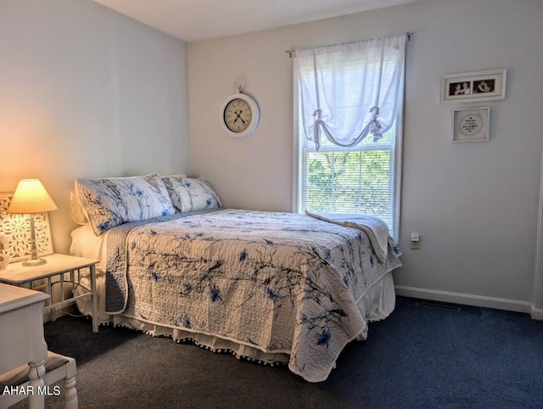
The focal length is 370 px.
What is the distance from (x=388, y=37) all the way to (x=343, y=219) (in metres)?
1.63

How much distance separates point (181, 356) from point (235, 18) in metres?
2.93

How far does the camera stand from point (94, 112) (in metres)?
3.14

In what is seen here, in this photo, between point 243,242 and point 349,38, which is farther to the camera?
point 349,38

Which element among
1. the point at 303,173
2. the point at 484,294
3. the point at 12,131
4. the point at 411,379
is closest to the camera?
the point at 411,379

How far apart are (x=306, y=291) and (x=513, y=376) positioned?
1.24 metres

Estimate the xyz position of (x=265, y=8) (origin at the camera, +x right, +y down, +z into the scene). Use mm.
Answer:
(-56, -1715, 3223)

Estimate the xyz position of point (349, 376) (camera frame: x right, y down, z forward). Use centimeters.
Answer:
(43, 95, 204)

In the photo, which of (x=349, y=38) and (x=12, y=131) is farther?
(x=349, y=38)

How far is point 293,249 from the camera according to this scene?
2.12 meters

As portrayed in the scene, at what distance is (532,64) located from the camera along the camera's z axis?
9.09ft

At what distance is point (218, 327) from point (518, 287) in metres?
2.40

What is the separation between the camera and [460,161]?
3059 mm

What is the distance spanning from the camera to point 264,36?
3.76 metres

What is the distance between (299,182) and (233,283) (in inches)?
67.2

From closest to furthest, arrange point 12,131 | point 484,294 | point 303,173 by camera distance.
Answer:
point 12,131
point 484,294
point 303,173

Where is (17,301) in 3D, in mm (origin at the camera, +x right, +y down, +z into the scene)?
(-760, 291, 1104)

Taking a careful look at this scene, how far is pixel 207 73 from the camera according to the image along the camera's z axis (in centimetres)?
409

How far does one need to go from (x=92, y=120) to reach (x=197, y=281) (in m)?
1.76

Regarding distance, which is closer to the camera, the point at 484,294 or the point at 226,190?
the point at 484,294

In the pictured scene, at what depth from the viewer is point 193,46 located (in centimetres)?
414

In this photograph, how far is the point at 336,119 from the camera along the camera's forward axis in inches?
134

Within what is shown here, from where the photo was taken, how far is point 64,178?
9.57 feet
